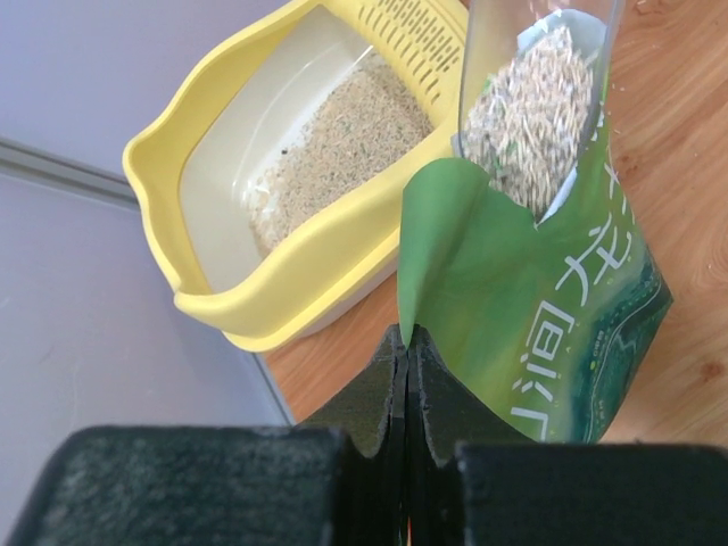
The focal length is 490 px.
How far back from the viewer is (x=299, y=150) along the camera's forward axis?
0.597 m

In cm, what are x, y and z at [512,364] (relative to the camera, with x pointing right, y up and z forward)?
(6.3, -3.9, 20.2)

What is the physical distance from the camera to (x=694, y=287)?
1.128ft

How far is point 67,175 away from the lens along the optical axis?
656 mm

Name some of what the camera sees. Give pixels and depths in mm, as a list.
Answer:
- green pouch (540, 308): 203 mm
- pale yellow litter box (297, 274): 404 mm

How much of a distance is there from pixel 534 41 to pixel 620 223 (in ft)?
0.298

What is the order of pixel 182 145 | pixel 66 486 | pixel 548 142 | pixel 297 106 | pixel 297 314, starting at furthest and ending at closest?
pixel 297 106 → pixel 182 145 → pixel 297 314 → pixel 548 142 → pixel 66 486

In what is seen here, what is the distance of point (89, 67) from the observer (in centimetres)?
59.2

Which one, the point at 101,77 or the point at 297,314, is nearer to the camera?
the point at 297,314

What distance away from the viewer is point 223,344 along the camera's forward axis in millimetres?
649

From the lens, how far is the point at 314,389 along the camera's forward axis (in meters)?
0.533

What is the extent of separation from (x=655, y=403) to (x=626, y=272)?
170 mm

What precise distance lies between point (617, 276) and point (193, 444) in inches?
9.64

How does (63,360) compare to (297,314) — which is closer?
(297,314)

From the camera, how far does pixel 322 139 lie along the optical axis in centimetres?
57.2

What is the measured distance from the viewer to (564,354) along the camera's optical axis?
23.5 centimetres

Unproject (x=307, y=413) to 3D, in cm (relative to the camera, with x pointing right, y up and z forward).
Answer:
(-5.9, -15.1, 53.4)

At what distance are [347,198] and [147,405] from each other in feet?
1.005
